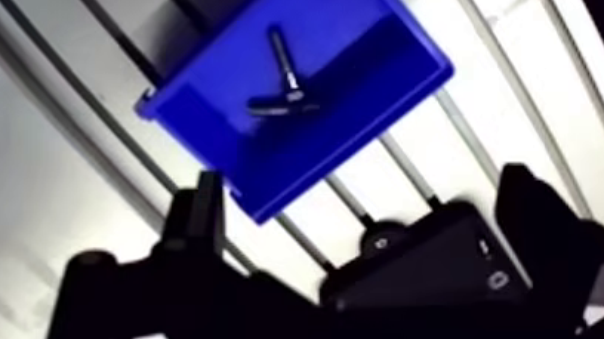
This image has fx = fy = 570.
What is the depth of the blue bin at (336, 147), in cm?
32.6
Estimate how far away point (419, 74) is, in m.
0.314
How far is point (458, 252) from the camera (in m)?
0.425
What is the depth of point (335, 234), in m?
0.431
